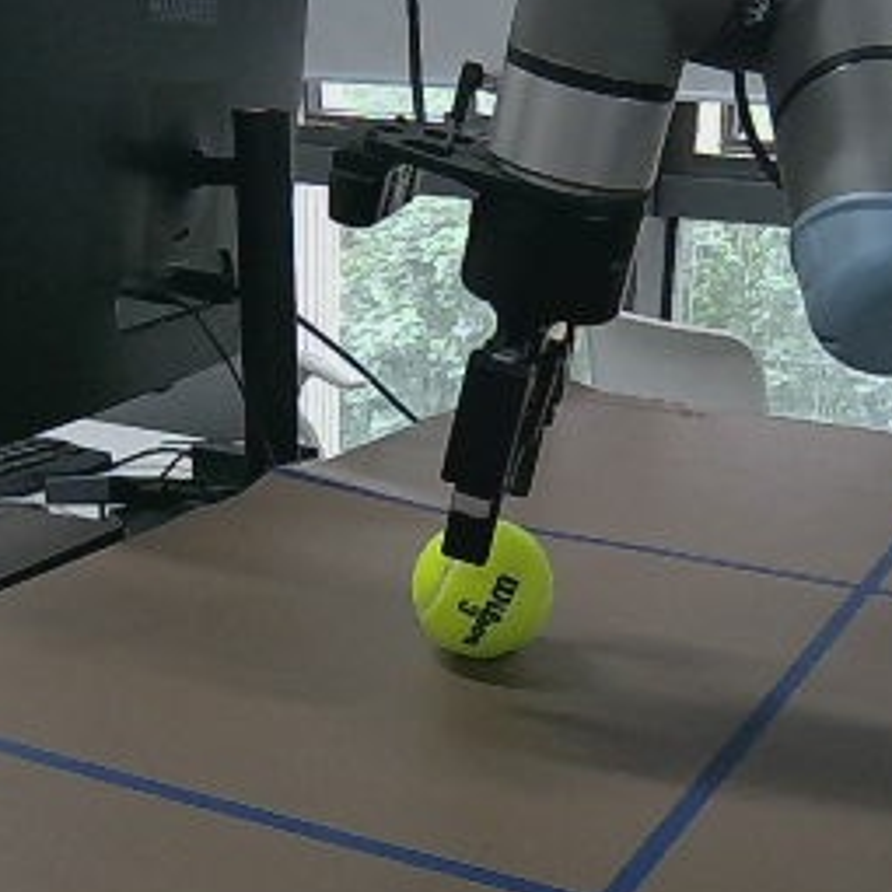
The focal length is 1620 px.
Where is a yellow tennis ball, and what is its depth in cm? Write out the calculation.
Position in the image: (487, 610)
Edges: (414, 589), (550, 589)
Size in pixels = 550 − 414 = 136 px
Actual size ≈ 6.5 cm
Distance = focal length × actual size / size in pixels = 1620 × 6.5 / 136 = 77.4 cm
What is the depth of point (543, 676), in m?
0.769
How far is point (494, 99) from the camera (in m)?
0.672
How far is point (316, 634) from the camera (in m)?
0.808
